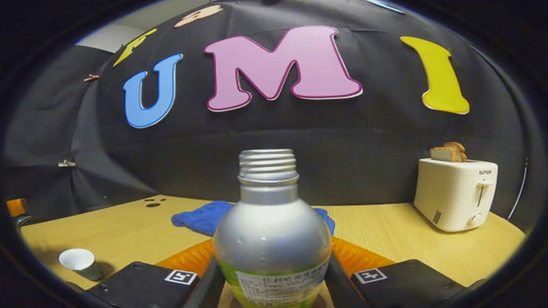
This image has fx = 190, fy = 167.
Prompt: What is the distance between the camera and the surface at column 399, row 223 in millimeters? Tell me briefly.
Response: Somewhere near 275 millimeters.

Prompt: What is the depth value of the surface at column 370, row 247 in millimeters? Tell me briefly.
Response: 212 millimeters from the camera.

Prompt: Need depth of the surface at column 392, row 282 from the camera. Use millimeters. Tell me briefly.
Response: Looks like 54 millimeters.

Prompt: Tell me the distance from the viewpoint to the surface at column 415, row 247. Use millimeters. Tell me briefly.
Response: Maybe 181 millimeters.

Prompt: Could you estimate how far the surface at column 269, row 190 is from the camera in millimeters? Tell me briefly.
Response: 90 millimeters from the camera.

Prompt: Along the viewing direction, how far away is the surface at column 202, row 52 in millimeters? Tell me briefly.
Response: The depth is 491 millimeters.

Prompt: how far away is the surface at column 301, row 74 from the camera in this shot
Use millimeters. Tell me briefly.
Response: About 430 millimeters from the camera.

